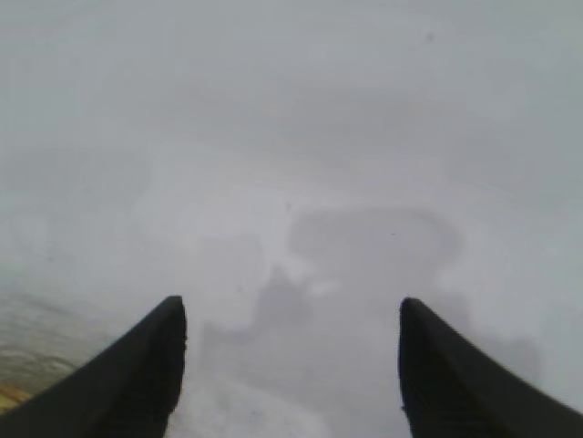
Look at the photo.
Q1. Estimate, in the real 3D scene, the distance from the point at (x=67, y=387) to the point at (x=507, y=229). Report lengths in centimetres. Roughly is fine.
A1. ~23 cm

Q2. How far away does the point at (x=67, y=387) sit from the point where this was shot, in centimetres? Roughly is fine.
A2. It's about 8 cm away.

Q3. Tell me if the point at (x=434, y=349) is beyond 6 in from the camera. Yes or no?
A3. no

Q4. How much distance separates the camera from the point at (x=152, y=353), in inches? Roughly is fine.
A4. That's 4 in.

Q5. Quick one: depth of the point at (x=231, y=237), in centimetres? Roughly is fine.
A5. It's about 27 cm away.

